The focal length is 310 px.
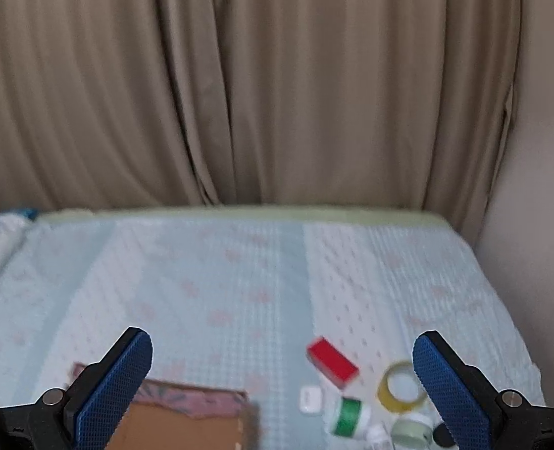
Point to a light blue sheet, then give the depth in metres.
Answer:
(208, 278), 0.713 metres

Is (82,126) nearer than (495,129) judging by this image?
No

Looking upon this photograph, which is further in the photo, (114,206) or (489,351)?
(114,206)

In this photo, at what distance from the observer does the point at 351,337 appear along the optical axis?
0.58 metres

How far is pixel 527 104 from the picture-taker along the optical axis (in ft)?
2.08

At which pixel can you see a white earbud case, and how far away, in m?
(309, 399), 0.467 m

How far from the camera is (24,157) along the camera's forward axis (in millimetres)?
865

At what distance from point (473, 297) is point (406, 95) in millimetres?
579

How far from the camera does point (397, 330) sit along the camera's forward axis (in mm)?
583

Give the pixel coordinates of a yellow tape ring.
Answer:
(401, 385)

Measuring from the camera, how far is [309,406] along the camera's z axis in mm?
456

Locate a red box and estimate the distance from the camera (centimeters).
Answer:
(332, 360), 50.2 centimeters

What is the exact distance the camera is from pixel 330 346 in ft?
1.73

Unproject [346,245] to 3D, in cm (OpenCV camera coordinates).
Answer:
(18.2, 5.3, 79.9)

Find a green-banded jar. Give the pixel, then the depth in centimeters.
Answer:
[350,417], 39.5 centimeters

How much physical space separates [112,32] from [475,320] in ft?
3.94

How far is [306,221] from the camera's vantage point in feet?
2.88

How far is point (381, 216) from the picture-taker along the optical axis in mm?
918

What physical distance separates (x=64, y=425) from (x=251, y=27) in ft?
2.87

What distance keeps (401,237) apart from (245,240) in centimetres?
43.4

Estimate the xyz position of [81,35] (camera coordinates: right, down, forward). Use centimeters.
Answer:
(-58.1, -57.7, 66.1)

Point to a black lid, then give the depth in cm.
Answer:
[442, 438], 35.3 cm
